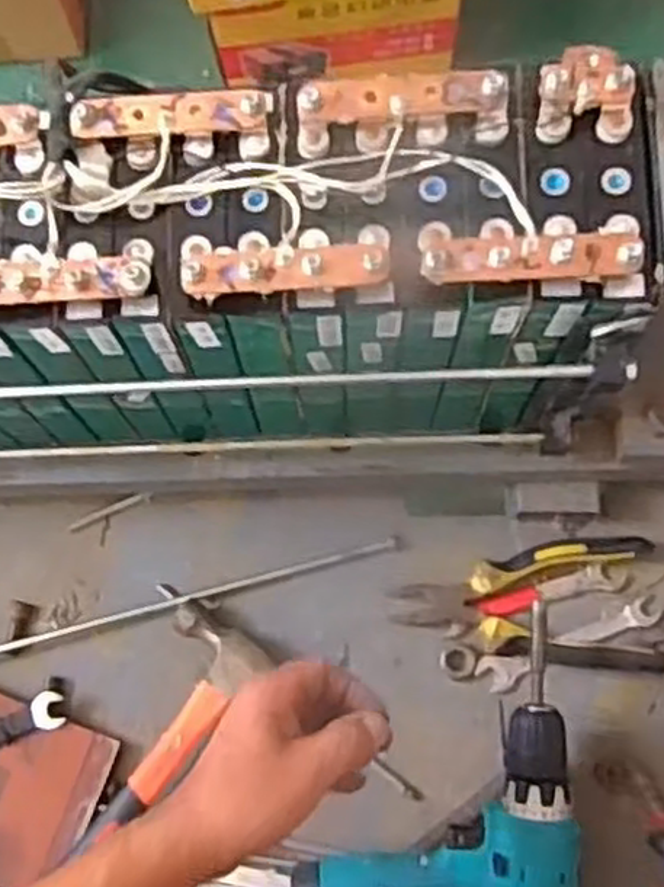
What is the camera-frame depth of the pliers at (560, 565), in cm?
75.4
